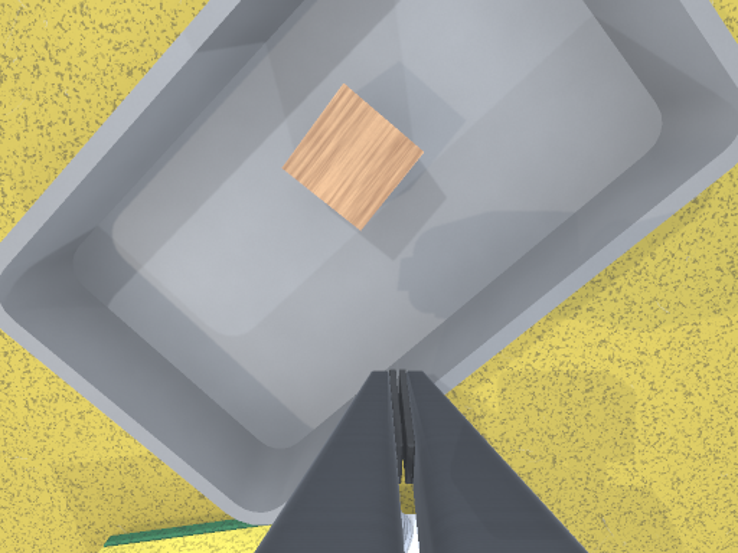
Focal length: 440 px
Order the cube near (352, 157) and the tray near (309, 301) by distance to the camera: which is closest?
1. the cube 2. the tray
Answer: 1
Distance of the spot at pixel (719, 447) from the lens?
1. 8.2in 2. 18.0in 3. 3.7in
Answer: 1
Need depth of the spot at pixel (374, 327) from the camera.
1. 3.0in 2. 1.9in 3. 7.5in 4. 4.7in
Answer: 3
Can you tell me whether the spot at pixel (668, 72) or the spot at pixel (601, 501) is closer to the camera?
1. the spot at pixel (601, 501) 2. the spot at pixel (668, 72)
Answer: 2
